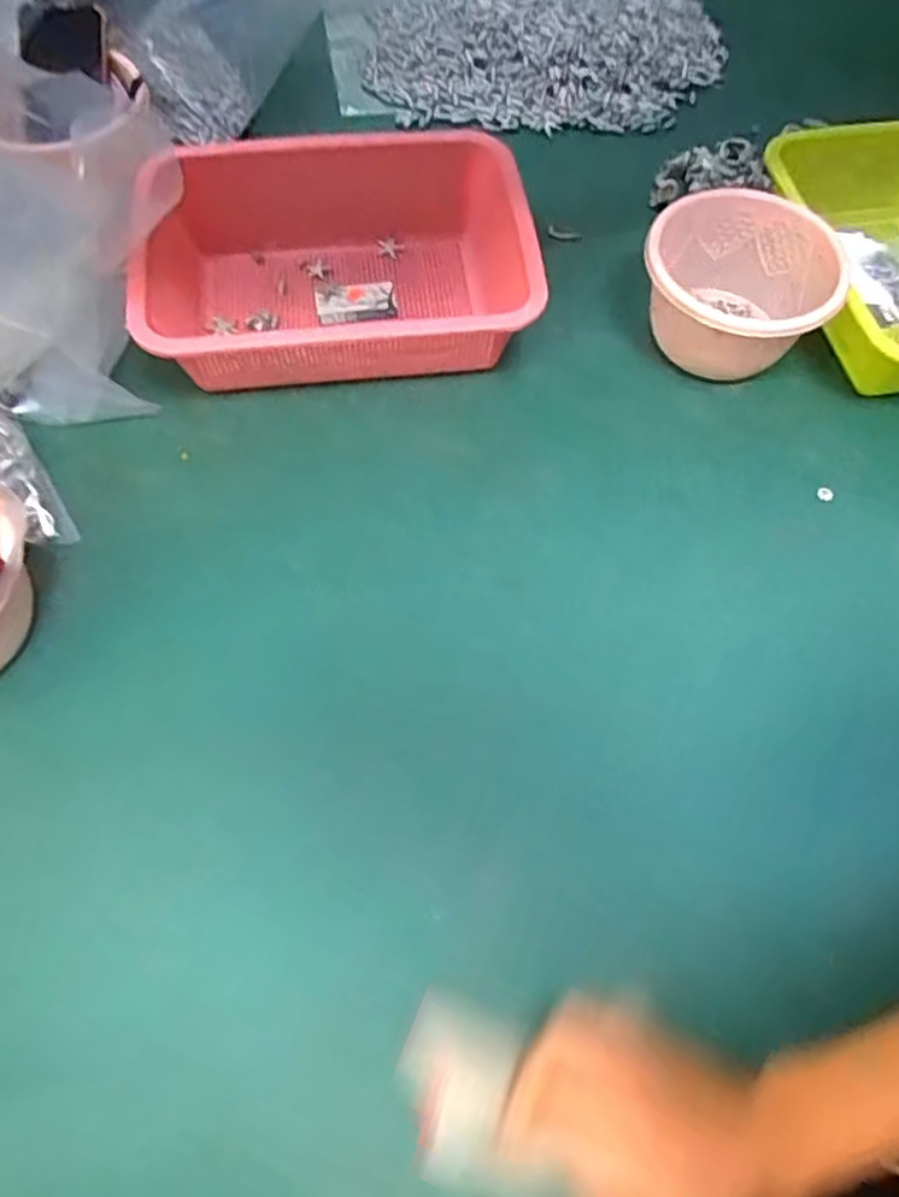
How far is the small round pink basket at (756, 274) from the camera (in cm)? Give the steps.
Edge pixels: (648, 279), (850, 279)
True span ≈ 16.0 cm
Span in pixels = 850 − 648 = 202 px
Focal length ≈ 760 px
Distance = focal length × true span / span in pixels = 760 × 16.0 / 202 = 60.2 cm
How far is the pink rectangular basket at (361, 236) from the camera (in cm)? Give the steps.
Edge pixels: (125, 287), (542, 252)
True span ≈ 34.2 cm
Span in pixels = √((542 − 125)² + (287 − 252)²) = 418 px
Distance = focal length × true span / span in pixels = 760 × 34.2 / 418 = 62.2 cm
